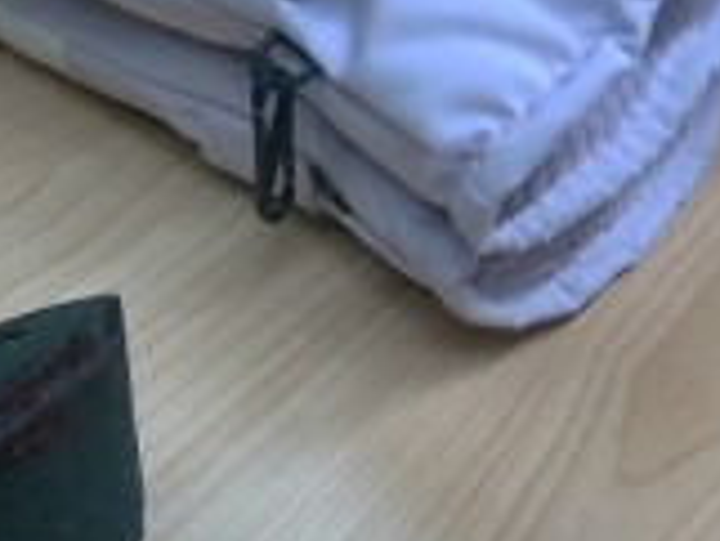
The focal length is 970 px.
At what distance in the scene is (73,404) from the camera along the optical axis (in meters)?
0.08

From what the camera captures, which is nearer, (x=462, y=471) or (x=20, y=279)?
(x=462, y=471)

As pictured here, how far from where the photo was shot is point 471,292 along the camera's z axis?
0.519ft

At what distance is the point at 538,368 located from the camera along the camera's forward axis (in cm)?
17.0

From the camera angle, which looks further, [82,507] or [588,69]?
[588,69]

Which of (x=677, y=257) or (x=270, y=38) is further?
(x=677, y=257)

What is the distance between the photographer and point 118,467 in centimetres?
8.7

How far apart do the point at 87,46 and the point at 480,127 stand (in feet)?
0.36

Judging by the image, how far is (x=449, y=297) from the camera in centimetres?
15.8

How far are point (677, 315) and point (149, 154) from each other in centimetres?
11.5

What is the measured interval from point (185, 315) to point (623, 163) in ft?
0.27

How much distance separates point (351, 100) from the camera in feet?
0.49

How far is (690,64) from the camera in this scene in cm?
16.4

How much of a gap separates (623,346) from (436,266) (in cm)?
4.3

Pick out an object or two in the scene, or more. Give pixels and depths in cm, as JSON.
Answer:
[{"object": "lilac ski gloves", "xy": [444, 20], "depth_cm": 14.1}]

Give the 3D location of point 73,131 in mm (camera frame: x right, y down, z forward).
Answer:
(-60, -30, 220)

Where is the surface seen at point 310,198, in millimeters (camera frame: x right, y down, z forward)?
(-9, -13, 187)

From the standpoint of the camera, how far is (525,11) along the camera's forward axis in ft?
0.46
